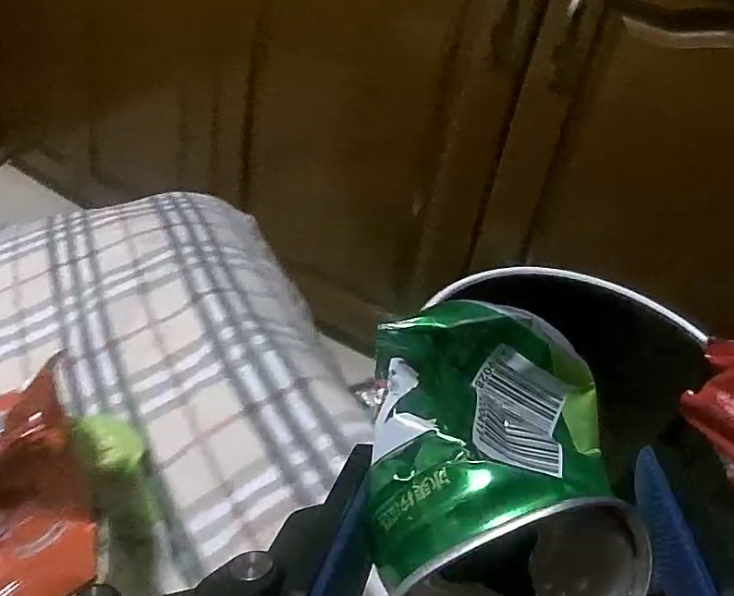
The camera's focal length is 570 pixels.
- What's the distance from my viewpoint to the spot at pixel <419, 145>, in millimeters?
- Its depth is about 670 mm.
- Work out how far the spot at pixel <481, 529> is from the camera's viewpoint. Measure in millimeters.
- The spot at pixel <481, 529> sits about 89 mm away.
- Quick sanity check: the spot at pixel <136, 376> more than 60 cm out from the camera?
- No.
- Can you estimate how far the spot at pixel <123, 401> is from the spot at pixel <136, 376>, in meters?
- Around 0.016 m.
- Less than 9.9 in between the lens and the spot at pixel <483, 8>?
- No.
